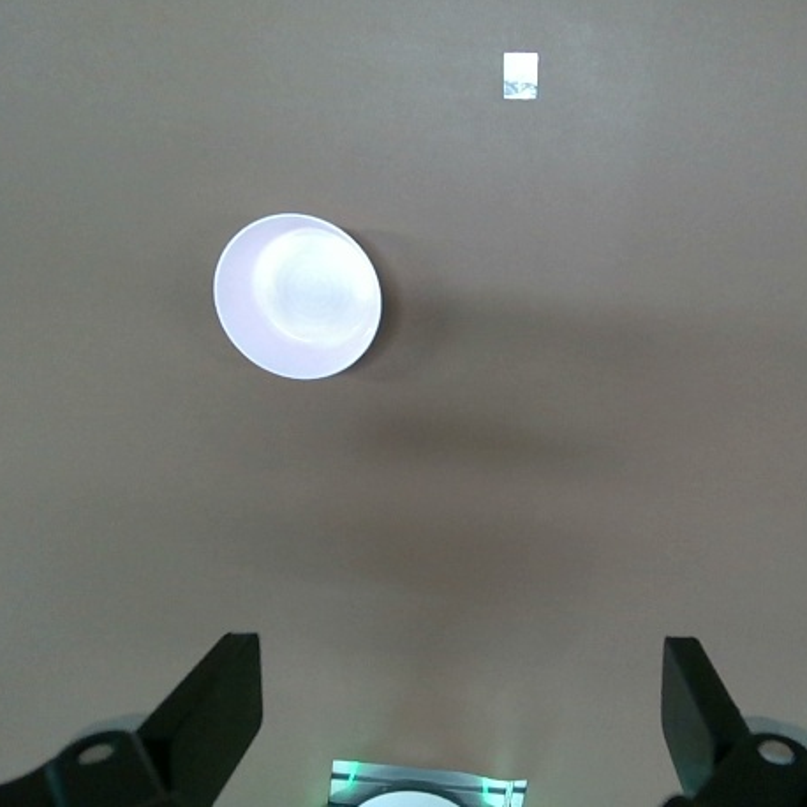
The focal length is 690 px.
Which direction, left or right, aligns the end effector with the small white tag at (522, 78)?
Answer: right
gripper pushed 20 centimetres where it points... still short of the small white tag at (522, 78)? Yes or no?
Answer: yes
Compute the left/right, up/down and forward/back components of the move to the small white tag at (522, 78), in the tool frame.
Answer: right by 2.0 centimetres; up by 25.5 centimetres; forward by 33.9 centimetres
